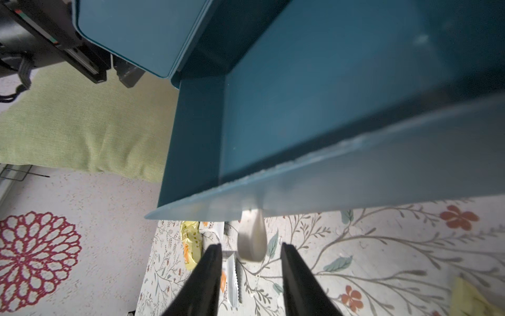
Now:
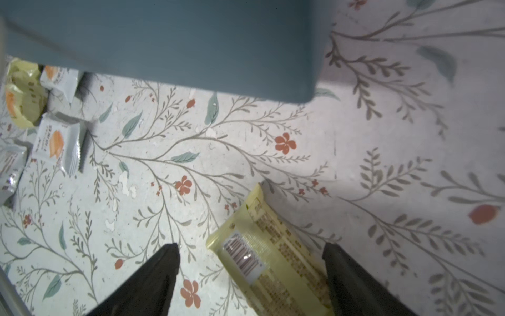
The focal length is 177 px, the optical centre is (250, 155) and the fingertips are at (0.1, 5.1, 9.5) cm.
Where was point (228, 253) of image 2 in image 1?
out of view
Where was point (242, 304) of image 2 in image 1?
out of view
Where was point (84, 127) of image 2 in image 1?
[235, 257]
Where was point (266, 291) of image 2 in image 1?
out of view
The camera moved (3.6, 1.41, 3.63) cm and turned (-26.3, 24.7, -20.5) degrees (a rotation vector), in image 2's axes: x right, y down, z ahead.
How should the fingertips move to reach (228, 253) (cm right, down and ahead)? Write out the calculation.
In image 1: out of view, so can't triangulate
Depth ~ 10.6 cm
Right of the camera ~ -1.3 cm
Down from the camera ~ 5.5 cm
From the fingertips = (right, down, depth) - fingertips = (-1.3, 5.5, 10.6) - (0.1, 5.1, 9.5) = (-1.4, 0.4, 1.1) cm
Would closing now pinch that exact spot? maybe
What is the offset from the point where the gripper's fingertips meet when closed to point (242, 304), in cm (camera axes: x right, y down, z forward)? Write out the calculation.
In image 1: out of view, so can't triangulate
Depth ~ 11.8 cm
Right of the camera ~ -0.5 cm
Down from the camera ~ 9.3 cm
From the fingertips = (right, down, depth) - fingertips = (-0.5, 9.3, 11.8) - (0.1, 5.1, 9.5) = (-0.6, 4.2, 2.3) cm
Would closing now pinch that exact spot? no
